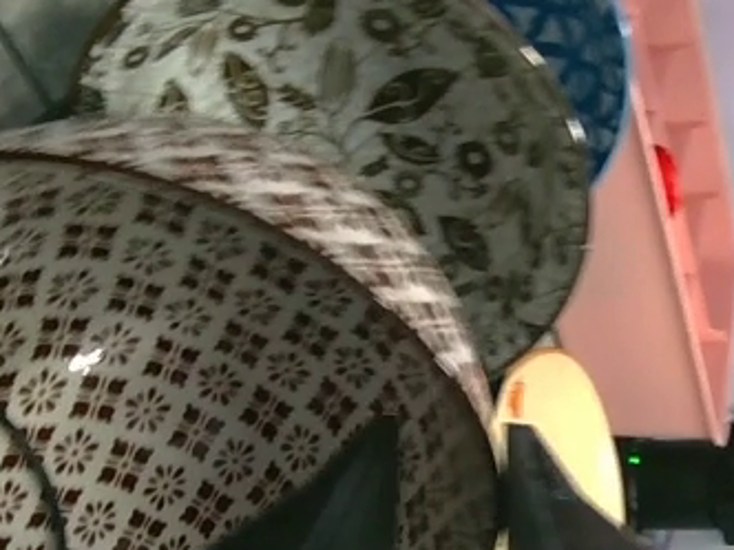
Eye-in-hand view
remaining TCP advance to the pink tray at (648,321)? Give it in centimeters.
23.2cm
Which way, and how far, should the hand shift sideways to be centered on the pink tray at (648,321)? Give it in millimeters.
Right: 93mm
